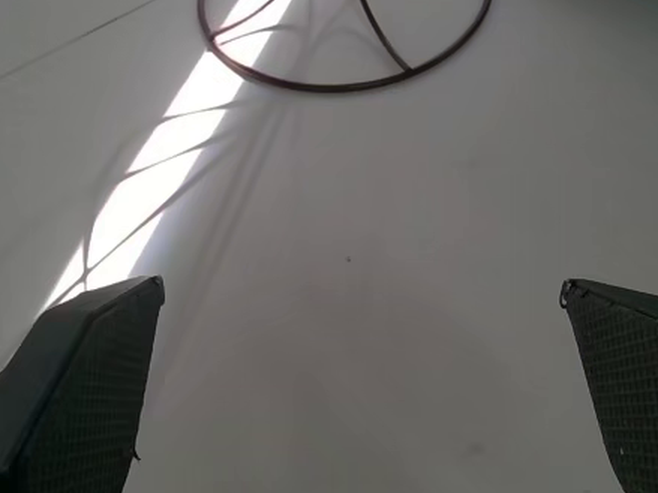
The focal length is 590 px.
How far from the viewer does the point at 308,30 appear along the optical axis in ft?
0.939

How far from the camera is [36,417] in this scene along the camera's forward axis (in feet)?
0.192

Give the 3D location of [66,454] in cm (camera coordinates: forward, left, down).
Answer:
(6.3, 2.9, 2.3)

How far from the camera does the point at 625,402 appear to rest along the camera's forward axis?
8.4 centimetres

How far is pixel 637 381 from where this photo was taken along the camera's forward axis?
0.265 feet

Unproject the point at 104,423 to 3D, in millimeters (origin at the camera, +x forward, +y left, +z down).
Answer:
(73, 28, 22)

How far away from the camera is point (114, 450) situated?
0.076 metres

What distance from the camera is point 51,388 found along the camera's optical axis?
0.061 m

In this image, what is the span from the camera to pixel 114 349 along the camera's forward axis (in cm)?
7.8

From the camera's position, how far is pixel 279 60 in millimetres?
278

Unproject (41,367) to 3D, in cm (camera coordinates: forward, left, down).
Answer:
(6.4, 3.2, 1.4)

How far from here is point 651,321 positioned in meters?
0.078
